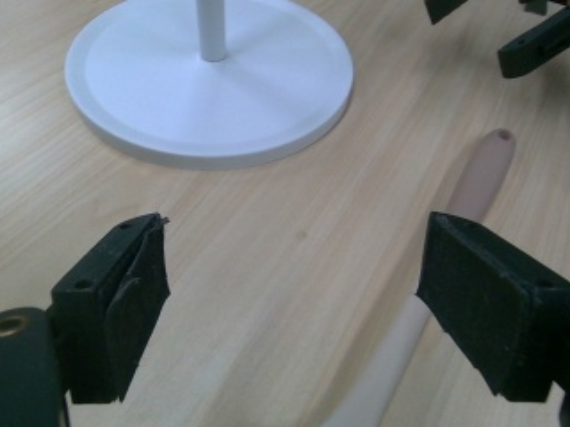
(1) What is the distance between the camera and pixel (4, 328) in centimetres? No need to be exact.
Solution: It's roughly 6 cm from the lens.
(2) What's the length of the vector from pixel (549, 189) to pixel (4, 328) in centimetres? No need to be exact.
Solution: I get 30 cm.
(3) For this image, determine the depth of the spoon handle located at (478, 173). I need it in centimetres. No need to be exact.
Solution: That's 25 cm.
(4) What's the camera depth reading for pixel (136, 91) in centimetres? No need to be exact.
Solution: Estimated at 25 cm.
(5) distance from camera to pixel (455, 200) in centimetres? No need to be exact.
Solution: Close to 24 cm.
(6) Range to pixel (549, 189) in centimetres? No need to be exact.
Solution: Roughly 26 cm from the viewpoint.
